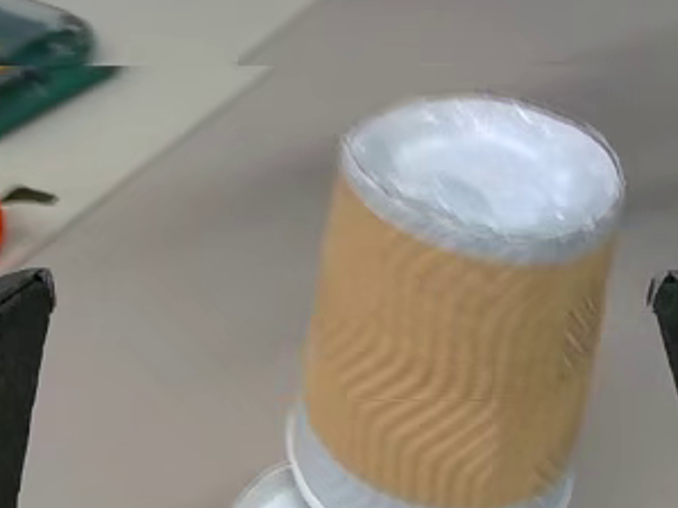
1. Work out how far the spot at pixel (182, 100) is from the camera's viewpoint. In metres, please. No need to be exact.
0.51 metres
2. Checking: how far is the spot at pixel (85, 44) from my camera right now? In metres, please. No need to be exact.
0.51 metres
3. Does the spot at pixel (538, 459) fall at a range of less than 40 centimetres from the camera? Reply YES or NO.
YES
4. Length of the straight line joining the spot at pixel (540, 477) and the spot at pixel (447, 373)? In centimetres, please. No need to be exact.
4 centimetres
